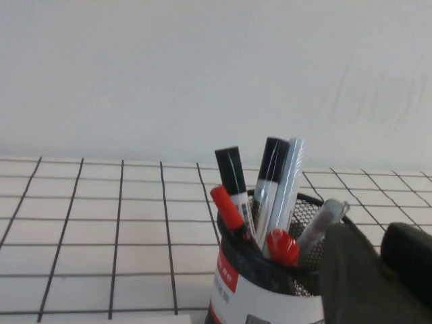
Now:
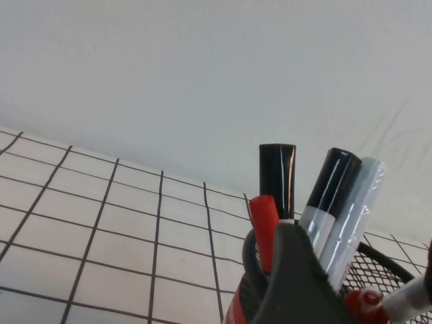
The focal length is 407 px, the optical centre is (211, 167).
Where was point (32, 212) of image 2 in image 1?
[69, 218]
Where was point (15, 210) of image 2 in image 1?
[56, 220]
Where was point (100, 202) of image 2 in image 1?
[117, 199]
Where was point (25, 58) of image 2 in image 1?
[29, 96]
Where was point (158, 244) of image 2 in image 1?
[169, 221]
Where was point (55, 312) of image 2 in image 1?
[105, 283]
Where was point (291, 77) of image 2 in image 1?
[248, 63]
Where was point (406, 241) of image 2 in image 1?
[375, 172]
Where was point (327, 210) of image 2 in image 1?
[271, 180]
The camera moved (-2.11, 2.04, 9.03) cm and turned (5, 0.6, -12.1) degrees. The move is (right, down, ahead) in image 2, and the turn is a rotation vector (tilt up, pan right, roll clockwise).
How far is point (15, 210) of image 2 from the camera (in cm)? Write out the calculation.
In image 1: (56, 220)
Lens distortion: small
With the camera's turn undone = (56, 220) rotated by (-5, -0.6, 12.1) degrees = (38, 222)
Parallax in x = 38 - 15 = 23 px
Pixels from centre = 38 - 211 = -173 px
Depth = (focal length · move right - pixels from centre · move ahead) / parallax = (407 · (-2.11) - (-173) · 9.03) / 23 = (-858.77 - (-1562.19)) / 23 = 703.42 / 23 = 30.6 cm
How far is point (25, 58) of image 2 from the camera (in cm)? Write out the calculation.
In image 1: (29, 96)
Lens distortion: small
With the camera's turn undone = (29, 96) rotated by (-5, -0.6, 12.1) degrees = (42, 95)
Parallax in y = 95 - 58 = 37 px
Pixels from centre = 95 - 167 = -72 px
Depth = (focal length · move down - pixels from centre · move ahead) / parallax = (407 · 2.04 - (-72) · 9.03) / 37 = (830.28 - (-650.16)) / 37 = 1480.44 / 37 = 40.0 cm
